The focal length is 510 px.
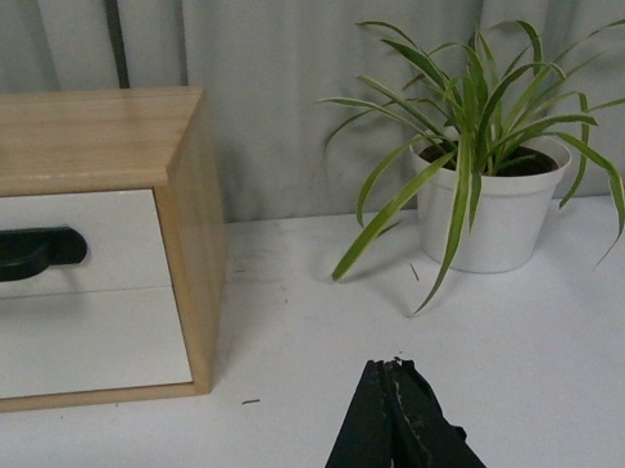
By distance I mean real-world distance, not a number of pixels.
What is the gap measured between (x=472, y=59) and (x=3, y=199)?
46.3 centimetres

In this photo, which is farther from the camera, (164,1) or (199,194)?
(164,1)

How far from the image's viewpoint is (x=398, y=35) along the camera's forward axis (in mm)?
608

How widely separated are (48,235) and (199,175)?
0.508 ft

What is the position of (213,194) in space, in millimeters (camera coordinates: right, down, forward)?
(-108, -43, 562)

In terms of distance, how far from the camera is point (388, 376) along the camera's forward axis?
0.091 m

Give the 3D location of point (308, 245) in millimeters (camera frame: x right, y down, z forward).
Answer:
(-5, 15, 672)

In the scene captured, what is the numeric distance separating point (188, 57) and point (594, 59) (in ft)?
1.603

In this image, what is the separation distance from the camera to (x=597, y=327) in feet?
1.671

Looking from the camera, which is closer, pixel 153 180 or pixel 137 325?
pixel 153 180

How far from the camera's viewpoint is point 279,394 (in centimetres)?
44.3

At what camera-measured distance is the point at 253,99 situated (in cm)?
62.8

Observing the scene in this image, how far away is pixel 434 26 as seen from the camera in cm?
61.2

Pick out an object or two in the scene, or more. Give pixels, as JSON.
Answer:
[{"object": "cabinet", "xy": [198, 237]}]

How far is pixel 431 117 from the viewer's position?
2.134 feet

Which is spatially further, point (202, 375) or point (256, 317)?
point (256, 317)

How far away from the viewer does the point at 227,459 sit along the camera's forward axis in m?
0.384

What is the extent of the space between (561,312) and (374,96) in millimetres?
335
